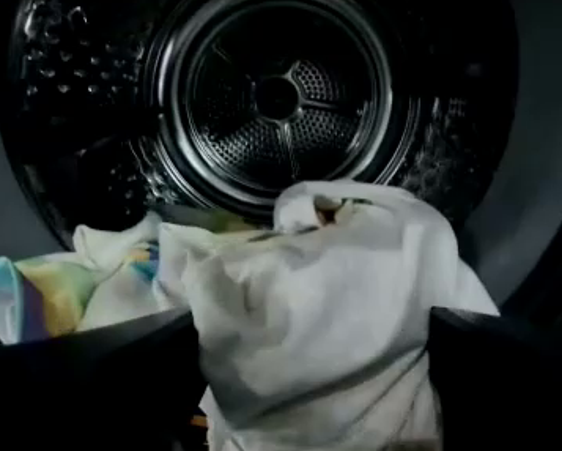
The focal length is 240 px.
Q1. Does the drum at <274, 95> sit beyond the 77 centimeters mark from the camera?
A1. no

